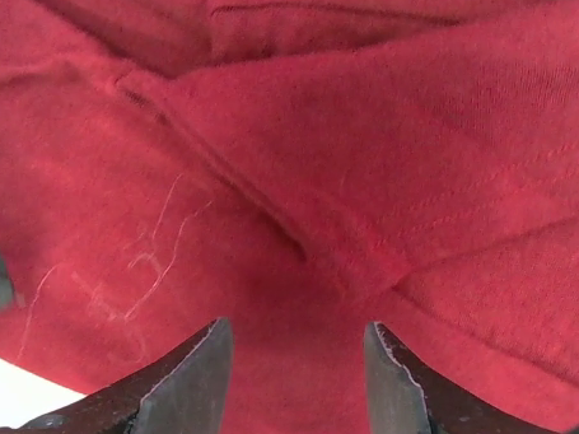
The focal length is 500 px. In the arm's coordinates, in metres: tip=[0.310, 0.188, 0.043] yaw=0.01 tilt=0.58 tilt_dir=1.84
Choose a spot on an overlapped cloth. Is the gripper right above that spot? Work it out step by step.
Overlapped cloth: at (484, 131)
Going straight down, the gripper lands at: (307, 311)
Error right in the image ~ 0.051 m
Error up in the image ~ 0.058 m
Image right, in the arm's axes = (cos(yaw), sin(yaw)) = (cos(0.01), sin(0.01)) = (1.000, 0.010)
Image up, in the arm's axes = (-sin(yaw), cos(yaw)) = (-0.010, 1.000)
Move = error right * image right + error up * image up = 0.051 * (1.000, 0.010) + 0.058 * (-0.010, 1.000) = (0.050, 0.059) m
Goal = tip + move = (0.310, 0.188) + (0.050, 0.059) = (0.360, 0.247) m
Length of the move = sqrt(0.050**2 + 0.059**2) = 0.077 m
Lined up (within 0.02 m)? 0.077 >= 0.02, so no
